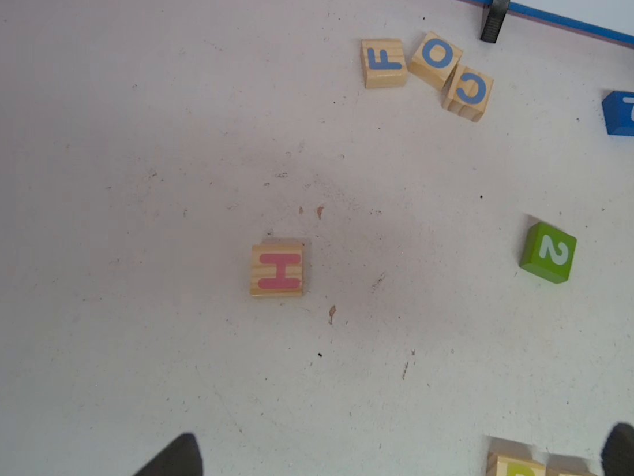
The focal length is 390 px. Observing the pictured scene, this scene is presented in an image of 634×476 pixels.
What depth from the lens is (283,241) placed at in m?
0.258

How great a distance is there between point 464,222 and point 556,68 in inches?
6.12

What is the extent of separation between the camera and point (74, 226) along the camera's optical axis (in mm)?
264

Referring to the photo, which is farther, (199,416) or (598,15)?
(598,15)

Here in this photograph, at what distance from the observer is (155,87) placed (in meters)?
0.288

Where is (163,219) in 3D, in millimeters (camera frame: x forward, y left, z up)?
(264, 93, 11)

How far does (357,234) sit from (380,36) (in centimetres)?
15.2

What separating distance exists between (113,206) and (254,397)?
14.1 centimetres

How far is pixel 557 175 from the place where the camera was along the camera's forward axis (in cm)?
26.6

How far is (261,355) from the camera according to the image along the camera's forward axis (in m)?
0.241

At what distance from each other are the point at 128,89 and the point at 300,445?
0.243 meters

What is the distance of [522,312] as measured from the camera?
24.2cm

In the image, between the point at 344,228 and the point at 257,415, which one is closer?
the point at 257,415

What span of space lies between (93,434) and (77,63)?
220 millimetres

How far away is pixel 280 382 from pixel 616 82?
34.2 centimetres

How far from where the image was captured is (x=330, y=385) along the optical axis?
9.27 inches

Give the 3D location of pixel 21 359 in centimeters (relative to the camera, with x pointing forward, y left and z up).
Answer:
(24.6, 15.8, -6.2)

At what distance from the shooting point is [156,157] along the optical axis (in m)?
0.275

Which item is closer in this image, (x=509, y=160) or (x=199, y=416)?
(x=199, y=416)

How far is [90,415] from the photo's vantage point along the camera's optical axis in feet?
0.778

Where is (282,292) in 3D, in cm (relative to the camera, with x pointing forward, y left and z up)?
(23.6, 1.8, -3.0)
